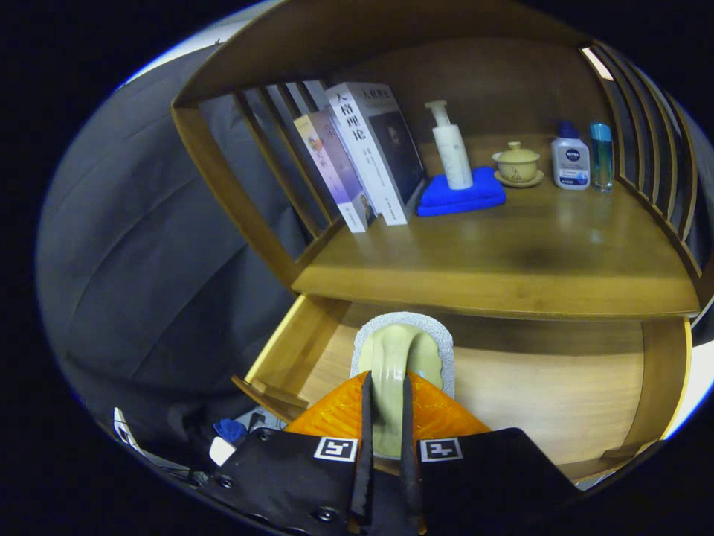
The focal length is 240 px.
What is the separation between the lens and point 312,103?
355 millimetres

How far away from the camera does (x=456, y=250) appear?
10.53 inches

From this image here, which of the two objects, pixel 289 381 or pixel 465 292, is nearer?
pixel 465 292

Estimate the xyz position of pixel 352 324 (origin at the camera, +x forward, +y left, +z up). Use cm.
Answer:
(40.1, 1.0, -10.9)

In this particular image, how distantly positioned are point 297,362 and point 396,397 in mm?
259

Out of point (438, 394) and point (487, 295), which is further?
point (487, 295)

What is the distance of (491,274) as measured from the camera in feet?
0.713

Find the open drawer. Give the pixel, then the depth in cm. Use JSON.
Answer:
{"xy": [565, 403], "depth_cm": 15.5}

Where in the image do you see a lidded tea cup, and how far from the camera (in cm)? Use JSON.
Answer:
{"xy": [517, 164], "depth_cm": 27.6}

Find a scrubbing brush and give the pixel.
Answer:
[399,354]

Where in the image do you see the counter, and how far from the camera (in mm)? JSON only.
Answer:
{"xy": [506, 260], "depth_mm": 221}

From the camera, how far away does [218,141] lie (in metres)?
0.655

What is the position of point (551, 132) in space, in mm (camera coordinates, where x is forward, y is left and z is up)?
(257, -324, 287)

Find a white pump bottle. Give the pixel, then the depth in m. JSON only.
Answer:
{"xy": [453, 149], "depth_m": 0.308}

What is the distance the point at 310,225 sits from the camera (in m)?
0.389

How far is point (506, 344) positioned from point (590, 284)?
0.503 feet

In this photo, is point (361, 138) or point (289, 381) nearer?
point (361, 138)

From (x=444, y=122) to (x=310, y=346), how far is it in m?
0.444

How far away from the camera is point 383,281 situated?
0.279 m

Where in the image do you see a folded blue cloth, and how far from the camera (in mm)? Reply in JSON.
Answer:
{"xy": [463, 195], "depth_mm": 316}

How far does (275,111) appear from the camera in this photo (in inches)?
11.90

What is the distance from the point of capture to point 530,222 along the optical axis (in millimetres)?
248

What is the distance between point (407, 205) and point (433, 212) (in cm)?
4.2
